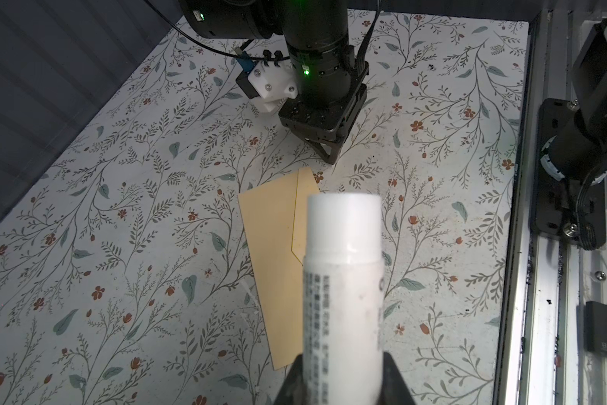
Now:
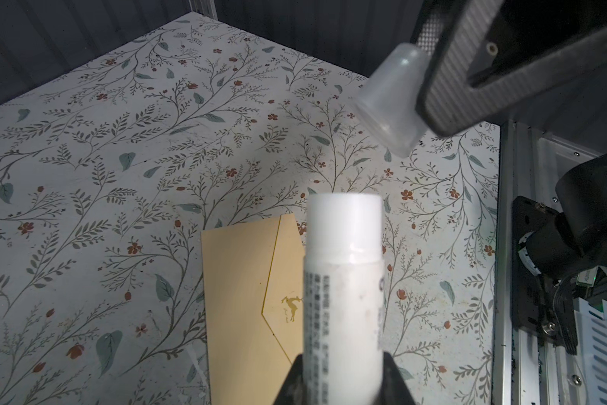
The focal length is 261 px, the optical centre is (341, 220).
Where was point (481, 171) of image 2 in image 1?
[502, 81]
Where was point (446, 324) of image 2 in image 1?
[458, 240]
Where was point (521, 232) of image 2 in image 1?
[545, 138]
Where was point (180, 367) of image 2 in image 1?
[238, 295]
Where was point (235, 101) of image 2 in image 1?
hidden
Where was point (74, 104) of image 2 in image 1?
[130, 113]
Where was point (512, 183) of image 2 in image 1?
[542, 86]
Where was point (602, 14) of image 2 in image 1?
moved
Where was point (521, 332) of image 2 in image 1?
[540, 238]
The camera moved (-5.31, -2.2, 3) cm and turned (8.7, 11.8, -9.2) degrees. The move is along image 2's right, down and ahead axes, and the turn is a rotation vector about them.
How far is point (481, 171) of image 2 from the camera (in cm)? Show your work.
Match in image 1: (502, 81)
Lens distortion: small, but non-square pixels can throw off triangulation
Depth ≈ 43.3 cm
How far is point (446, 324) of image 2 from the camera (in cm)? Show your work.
Match in image 1: (458, 240)
Lens distortion: small
Without the rotation = (458, 240) rotated by (-8.7, -11.8, 9.2) degrees = (393, 292)
Parallax in x = 393 − 446 = -53 px
Pixels from centre = 393 − 341 = 52 px
Depth = (focal length × move right − pixels from centre × move ahead) / parallax = (261 × (-5.31) − 52 × 3) / (-53) = (-1385.91 − 156) / (-53) = -1541.91 / (-53) = 29.1 cm
